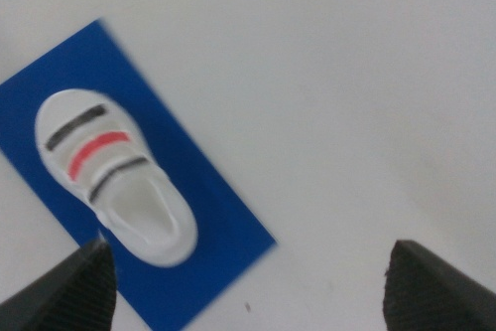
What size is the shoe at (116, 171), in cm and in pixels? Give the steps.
Actual size ~ 13.4 cm
Edges: (46, 101), (194, 249)
Apparent size = sqrt((194 - 46)**2 + (249 - 101)**2) = 209 px
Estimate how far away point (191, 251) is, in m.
0.302
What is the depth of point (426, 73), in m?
0.347
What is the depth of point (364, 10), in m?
0.339
